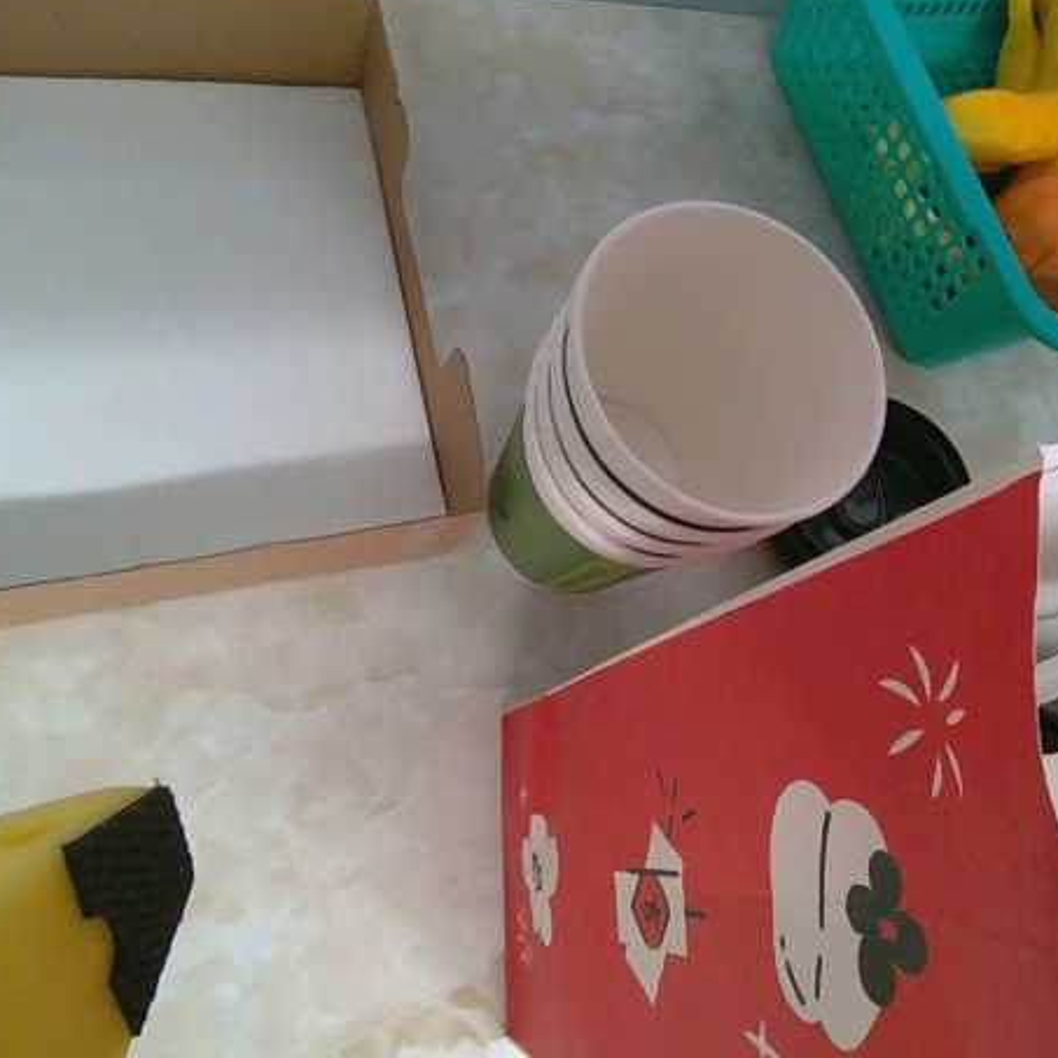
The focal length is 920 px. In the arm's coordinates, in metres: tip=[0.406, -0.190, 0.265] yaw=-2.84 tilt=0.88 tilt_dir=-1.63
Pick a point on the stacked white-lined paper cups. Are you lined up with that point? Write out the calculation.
Stacked white-lined paper cups: pixel (704, 384)
Spot straight below the gripper: (348, 837)
Gap right in the image ~ 0.088 m
Gap up in the image ~ 0.142 m
Image right, in the arm's axes = (cos(yaw), sin(yaw)) = (cos(-2.84), sin(-2.84)) = (-0.955, -0.297)
Image up, in the arm's axes = (-sin(yaw), cos(yaw)) = (0.297, -0.955)
Move = gap right * image right + gap up * image up = 0.088 * (-0.955, -0.297) + 0.142 * (0.297, -0.955) = (-0.042, -0.162) m
Goal = tip + move = (0.406, -0.190) + (-0.042, -0.162) = (0.364, -0.352) m
Length of the move = sqrt((-0.042)**2 + (-0.162)**2) = 0.167 m
Lined up (within 0.02 m)? 0.167 >= 0.02, so no
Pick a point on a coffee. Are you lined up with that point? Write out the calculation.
Coffee: pixel (902, 465)
Spot straight below the gripper: (348, 837)
Gap right in the image ~ 0.218 m
Gap up in the image ~ 0.158 m
Image right, in the arm's axes = (cos(yaw), sin(yaw)) = (cos(-2.84), sin(-2.84)) = (-0.955, -0.297)
Image up, in the arm's axes = (-sin(yaw), cos(yaw)) = (0.297, -0.955)
Move = gap right * image right + gap up * image up = 0.218 * (-0.955, -0.297) + 0.158 * (0.297, -0.955) = (-0.161, -0.216) m
Goal = tip + move = (0.406, -0.190) + (-0.161, -0.216) = (0.245, -0.406) m
Length of the move = sqrt((-0.161)**2 + (-0.216)**2) = 0.269 m
Lined up (within 0.02 m)? 0.269 >= 0.02, so no
